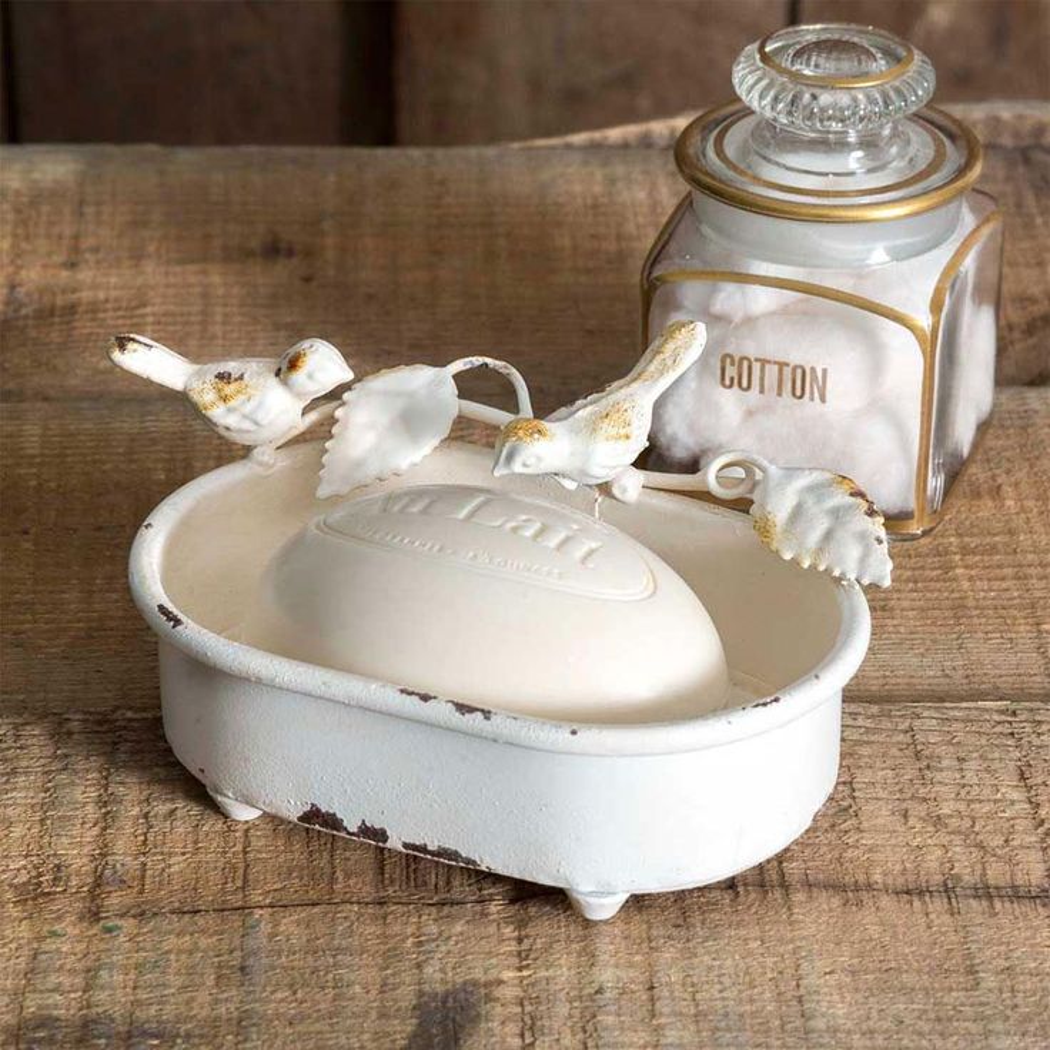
### Can you estimate how wide the glass jar at (831,273) actually is?
a. 17.9 cm
b. 8.6 cm
c. 12.4 cm
b. 8.6 cm

### Actual length of the bird figurine at (244,387), please.
a. 3.5 cm
b. 5.0 cm
b. 5.0 cm

### How long do you think the oval soap bar at (492,609) is?
a. 13.5 cm
b. 9.5 cm
b. 9.5 cm

### Work out whether the soap dish at (472,745) or the glass jar at (831,273) is the more distant one.
a. the soap dish
b. the glass jar
b. the glass jar

### Which is bigger in real life, the glass jar lid at (829,130) or the soap dish at (472,745)?
a. the glass jar lid
b. the soap dish
b. the soap dish

### Guess the length of the glass jar at (831,273).
a. 18.6 cm
b. 12.3 cm
b. 12.3 cm

